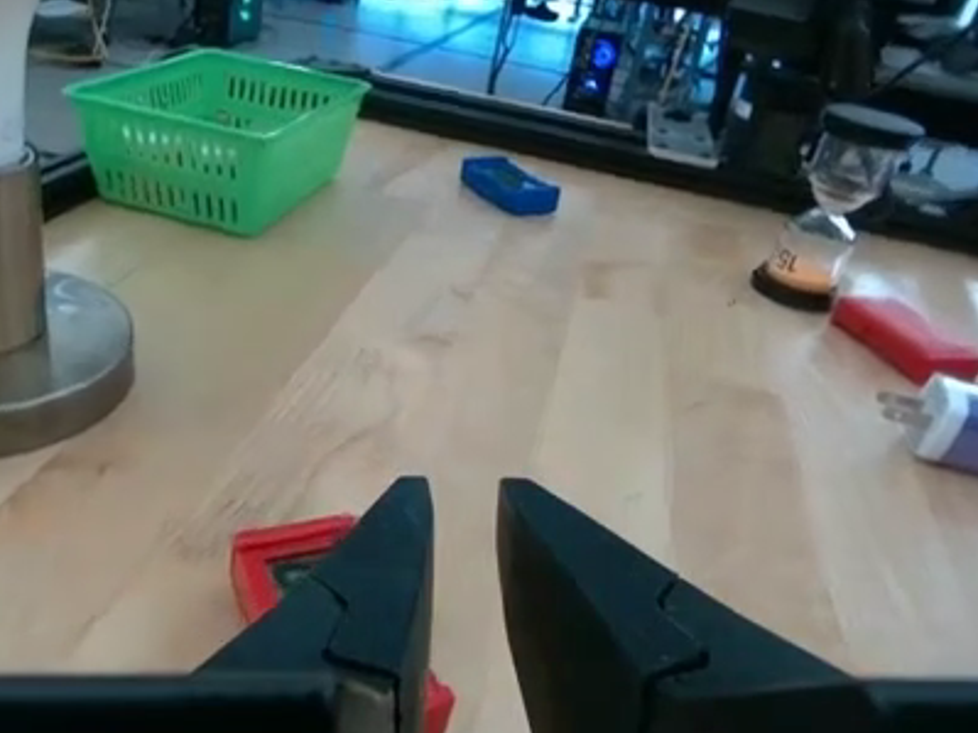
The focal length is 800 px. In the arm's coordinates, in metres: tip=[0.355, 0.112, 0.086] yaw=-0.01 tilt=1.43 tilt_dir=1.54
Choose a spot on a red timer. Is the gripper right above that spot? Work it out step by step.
Red timer: pixel (278, 552)
Where the gripper would land: below the picture
Offset right in the picture: about -0.029 m
Offset up in the picture: about 0.070 m
Picture right, in the arm's axes = (cos(yaw), sin(yaw)) = (cos(-0.01), sin(-0.01)) = (1.000, -0.010)
Picture up, in the arm's axes = (-sin(yaw), cos(yaw)) = (0.010, 1.000)
Move = offset right * picture right + offset up * picture up = -0.029 * (1.000, -0.010) + 0.070 * (0.010, 1.000) = (-0.028, 0.070) m
Target = tip + move = (0.355, 0.112) + (-0.028, 0.070) = (0.327, 0.182) m
Length of the move = sqrt((-0.028)^2 + 0.070^2) = 0.075 m
Lined up (within 0.02 m)? 0.075 >= 0.02, so no
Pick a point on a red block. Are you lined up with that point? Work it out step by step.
Red block: pixel (878, 319)
Where the gripper would land: below the picture
Offset right in the picture: about 0.240 m
Offset up in the picture: about 0.263 m
Picture right, in the arm's axes = (cos(yaw), sin(yaw)) = (cos(-0.01), sin(-0.01)) = (1.000, -0.010)
Picture up, in the arm's axes = (-sin(yaw), cos(yaw)) = (0.010, 1.000)
Move = offset right * picture right + offset up * picture up = 0.240 * (1.000, -0.010) + 0.263 * (0.010, 1.000) = (0.243, 0.261) m
Target = tip + move = (0.355, 0.112) + (0.243, 0.261) = (0.598, 0.373) m
Length of the move = sqrt(0.243^2 + 0.261^2) = 0.357 m
Lined up (within 0.02 m)? 0.357 >= 0.02, so no
